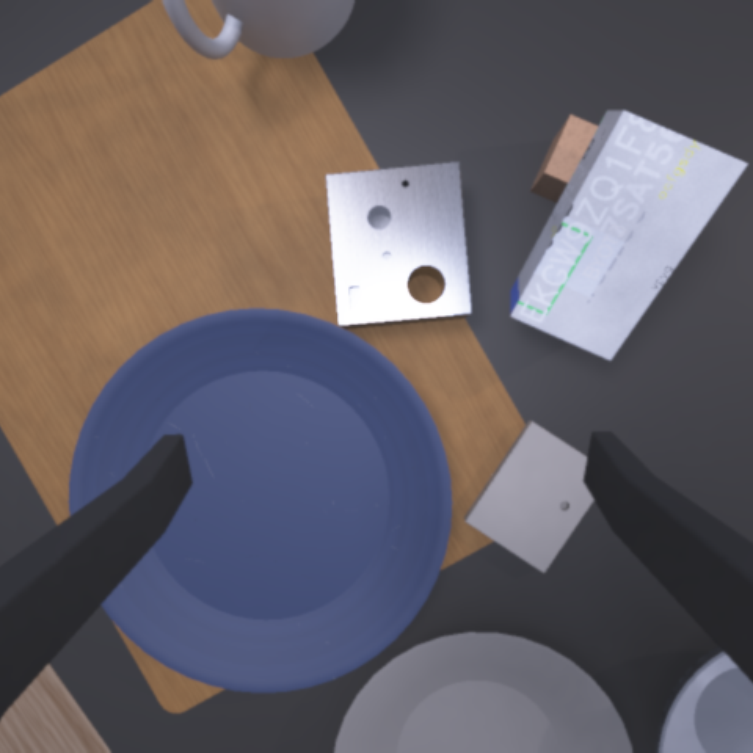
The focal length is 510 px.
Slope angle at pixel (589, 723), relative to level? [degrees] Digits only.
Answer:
25
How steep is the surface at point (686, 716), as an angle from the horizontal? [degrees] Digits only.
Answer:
31
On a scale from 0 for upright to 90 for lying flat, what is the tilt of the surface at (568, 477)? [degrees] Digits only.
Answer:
90
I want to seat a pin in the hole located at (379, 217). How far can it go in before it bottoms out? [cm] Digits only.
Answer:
2
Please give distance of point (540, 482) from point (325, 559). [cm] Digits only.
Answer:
14
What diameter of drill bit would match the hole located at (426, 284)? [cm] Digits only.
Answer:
2
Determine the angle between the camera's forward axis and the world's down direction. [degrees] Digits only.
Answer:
3
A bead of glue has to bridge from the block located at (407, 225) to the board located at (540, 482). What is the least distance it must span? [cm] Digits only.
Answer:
8
